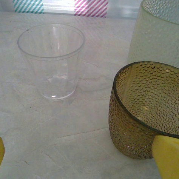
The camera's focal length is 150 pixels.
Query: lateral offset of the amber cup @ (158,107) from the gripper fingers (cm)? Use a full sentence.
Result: The side-to-side move that centers the gripper on the amber cup @ (158,107) is 8.2 cm to the right.
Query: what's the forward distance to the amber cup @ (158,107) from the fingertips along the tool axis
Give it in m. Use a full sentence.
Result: Projected onto the approach axis, the distance from the fingertips to the amber cup @ (158,107) comes to 0.057 m.
